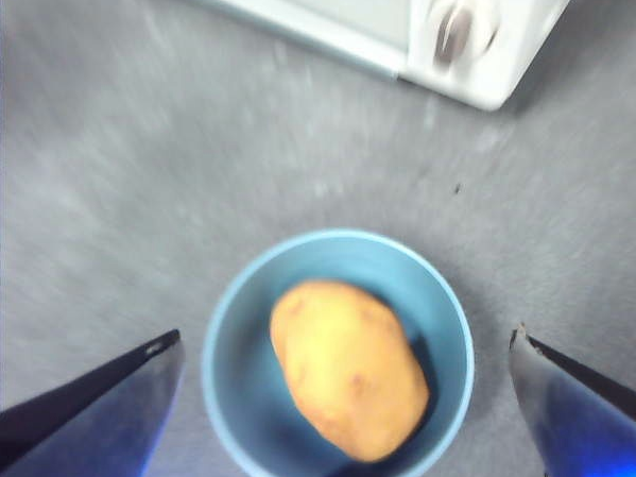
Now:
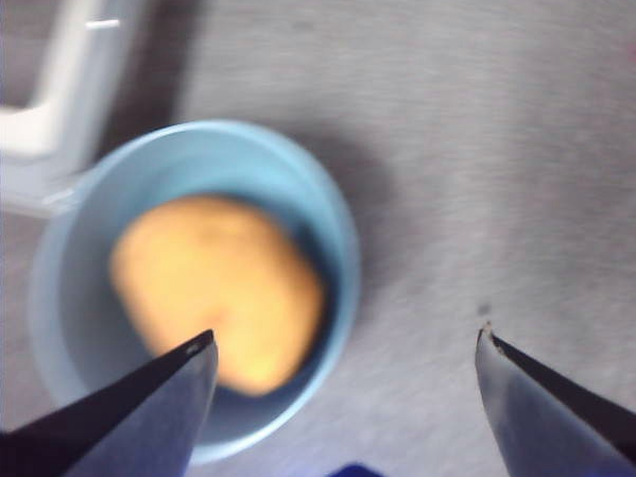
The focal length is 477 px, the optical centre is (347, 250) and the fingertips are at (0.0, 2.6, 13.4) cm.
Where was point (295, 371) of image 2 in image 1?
[394, 451]
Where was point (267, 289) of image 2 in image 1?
[400, 370]
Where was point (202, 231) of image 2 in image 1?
[355, 307]
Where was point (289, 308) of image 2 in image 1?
[412, 393]
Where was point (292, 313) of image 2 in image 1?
[413, 398]
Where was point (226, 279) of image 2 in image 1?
[366, 352]
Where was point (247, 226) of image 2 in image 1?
[387, 317]
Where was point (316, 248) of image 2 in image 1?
[427, 356]
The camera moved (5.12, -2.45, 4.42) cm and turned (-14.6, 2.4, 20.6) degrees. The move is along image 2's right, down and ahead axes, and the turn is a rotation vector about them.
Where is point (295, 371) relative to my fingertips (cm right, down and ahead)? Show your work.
Same point in image 1: (394, 451)
Lens distortion: small
Without the rotation = (394, 451) rotated by (14.6, -2.4, -20.6) degrees = (414, 298)
Shift in x = 414 - 295 = 119 px
Pixels from centre = 414 - 347 = 67 px
Depth = (focal length × move right - pixels from centre × move ahead) / shift = (477 × 5.12 - 67 × 4.42) / 119 = (2442.24 - 296.14) / 119 = 2146.1 / 119 = 18.0 cm
Right of the camera = (x - centre x) × depth / focal length = (295 - 347) × 18.0 / 477 = -2.0 cm
Down from the camera = (y - centre y) × depth / focal length = (371 - 250) × 18.0 / 477 = 4.6 cm
From the fingertips = (right, down, depth) - fingertips = (-2.0, 4.6, 18.0) - (0.0, 2.6, 13.4) = (-2.0, 2.0, 4.6) cm
Between the fingers? no
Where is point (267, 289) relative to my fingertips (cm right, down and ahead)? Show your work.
Same point in image 1: (400, 370)
Lens distortion: small
Without the rotation = (400, 370) rotated by (14.6, -2.4, -20.6) degrees = (395, 226)
Shift in x = 395 - 267 = 128 px
Pixels from centre = 395 - 347 = 48 px
Depth = (focal length × move right - pixels from centre × move ahead) / shift = (477 × 5.12 - 48 × 4.42) / 128 = (2442.24 - 212.16) / 128 = 2230.08 / 128 = 17.4 cm
Right of the camera = (x - centre x) × depth / focal length = (267 - 347) × 17.4 / 477 = -2.9 cm
Down from the camera = (y - centre y) × depth / focal length = (289 - 250) × 17.4 / 477 = 1.4 cm
From the fingertips = (right, down, depth) - fingertips = (-2.9, 1.4, 17.4) - (0.0, 2.6, 13.4) = (-2.9, -1.2, 4.0) cm
Between the fingers? no
